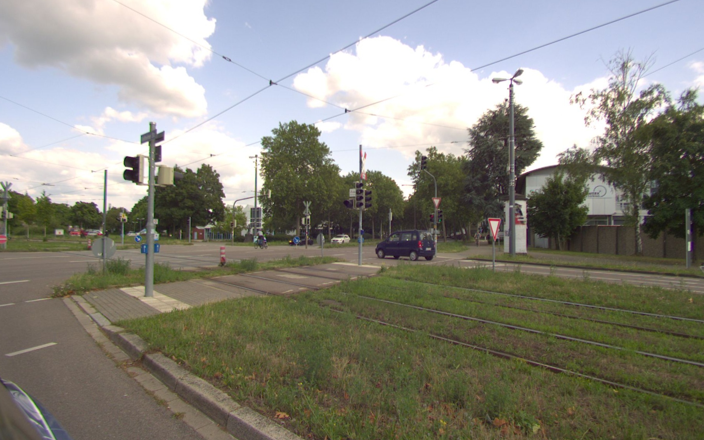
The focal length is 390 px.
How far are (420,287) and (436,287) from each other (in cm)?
59

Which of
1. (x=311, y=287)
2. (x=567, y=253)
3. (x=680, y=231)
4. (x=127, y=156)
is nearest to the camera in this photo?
(x=127, y=156)

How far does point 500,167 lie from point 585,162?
1905 cm

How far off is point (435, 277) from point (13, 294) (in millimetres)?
10767

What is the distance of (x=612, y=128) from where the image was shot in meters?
27.4

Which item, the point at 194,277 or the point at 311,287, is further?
the point at 194,277

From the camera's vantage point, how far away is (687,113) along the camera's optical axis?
21.6 metres

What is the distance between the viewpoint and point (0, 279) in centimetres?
1103

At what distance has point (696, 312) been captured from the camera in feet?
24.0

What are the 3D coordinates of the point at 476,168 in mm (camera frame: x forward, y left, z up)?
(50449, -16125, 6407)

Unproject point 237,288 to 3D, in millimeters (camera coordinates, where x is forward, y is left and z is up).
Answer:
(9906, 2956, -1726)

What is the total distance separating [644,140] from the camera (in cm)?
2467

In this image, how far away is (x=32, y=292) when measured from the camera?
880 cm

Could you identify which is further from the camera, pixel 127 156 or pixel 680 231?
pixel 680 231

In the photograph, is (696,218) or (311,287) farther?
(696,218)

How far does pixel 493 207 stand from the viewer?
48258 millimetres

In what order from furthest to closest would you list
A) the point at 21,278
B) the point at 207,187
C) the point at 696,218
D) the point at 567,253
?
the point at 207,187
the point at 567,253
the point at 696,218
the point at 21,278

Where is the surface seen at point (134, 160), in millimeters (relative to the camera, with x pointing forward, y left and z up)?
(7998, 4542, 1203)

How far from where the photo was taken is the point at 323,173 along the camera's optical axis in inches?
2303

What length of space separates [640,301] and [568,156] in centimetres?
2314

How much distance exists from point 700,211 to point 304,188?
4565 centimetres

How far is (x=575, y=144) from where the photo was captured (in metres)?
29.2

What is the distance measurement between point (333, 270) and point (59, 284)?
341 inches
